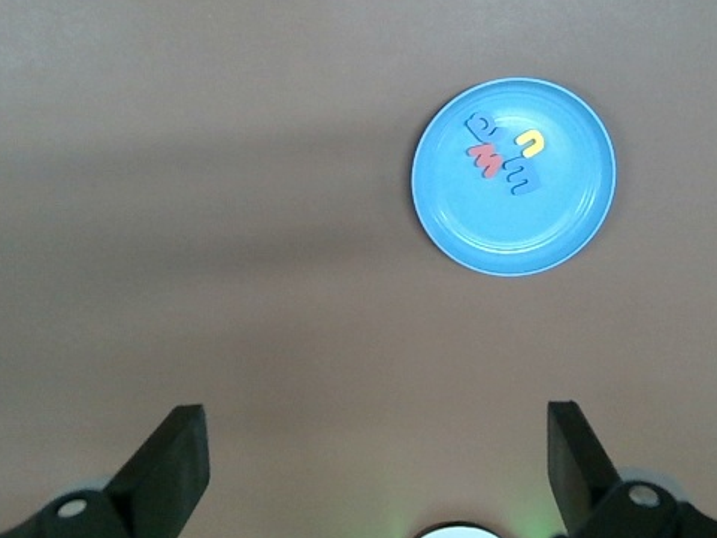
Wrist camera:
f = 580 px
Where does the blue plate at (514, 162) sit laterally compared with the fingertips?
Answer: Right 11.1 cm
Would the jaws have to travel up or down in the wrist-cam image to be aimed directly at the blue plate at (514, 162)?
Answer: Up
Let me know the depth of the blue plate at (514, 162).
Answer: 57.2 cm
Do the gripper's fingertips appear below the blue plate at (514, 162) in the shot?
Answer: Yes
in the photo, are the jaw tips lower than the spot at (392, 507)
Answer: No
